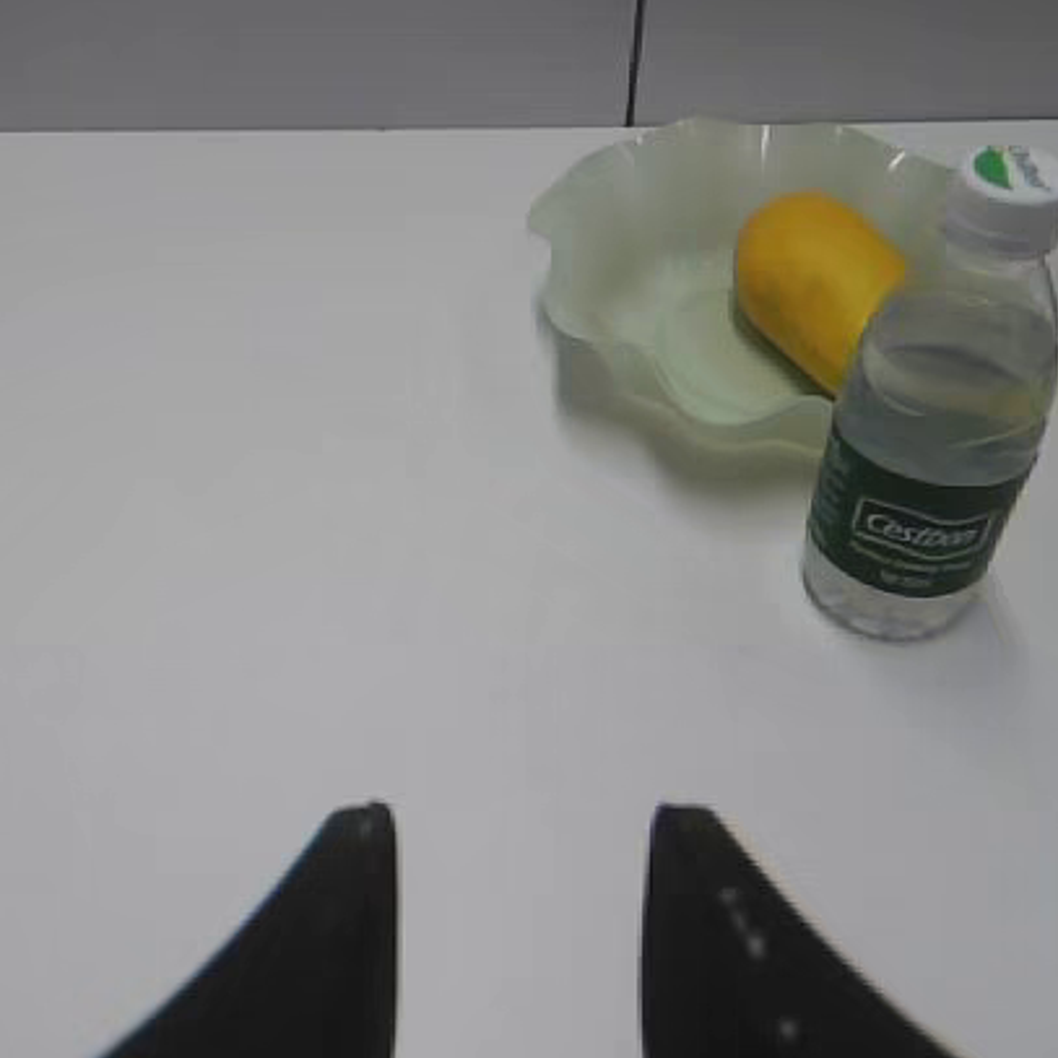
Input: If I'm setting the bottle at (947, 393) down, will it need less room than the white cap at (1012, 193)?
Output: No.
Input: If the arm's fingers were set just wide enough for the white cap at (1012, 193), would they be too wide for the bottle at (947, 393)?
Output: No.
